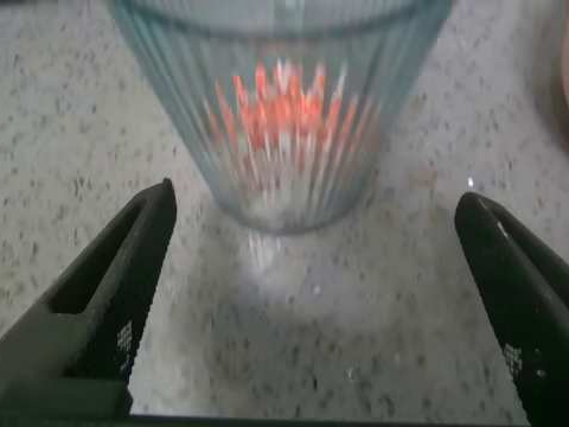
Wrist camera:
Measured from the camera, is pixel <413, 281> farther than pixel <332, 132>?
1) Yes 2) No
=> 1
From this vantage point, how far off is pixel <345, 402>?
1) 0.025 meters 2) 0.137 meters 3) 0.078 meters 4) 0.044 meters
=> 2
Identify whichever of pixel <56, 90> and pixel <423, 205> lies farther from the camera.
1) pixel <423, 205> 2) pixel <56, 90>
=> 2
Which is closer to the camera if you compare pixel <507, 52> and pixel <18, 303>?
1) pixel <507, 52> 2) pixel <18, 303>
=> 2
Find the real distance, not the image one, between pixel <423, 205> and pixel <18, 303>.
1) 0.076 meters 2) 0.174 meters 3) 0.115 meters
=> 2
